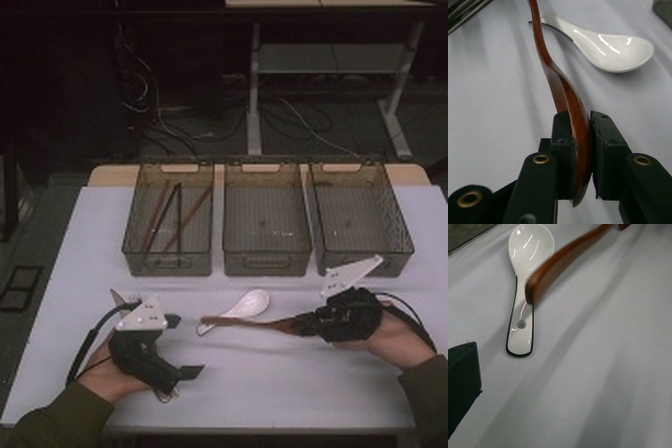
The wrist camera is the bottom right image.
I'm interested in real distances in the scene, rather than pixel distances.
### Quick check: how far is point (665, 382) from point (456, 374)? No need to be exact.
~13 cm

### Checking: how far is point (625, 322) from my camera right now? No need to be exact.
~17 cm

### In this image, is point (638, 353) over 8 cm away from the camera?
Yes

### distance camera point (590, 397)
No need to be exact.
~13 cm

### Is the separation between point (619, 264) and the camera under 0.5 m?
Yes

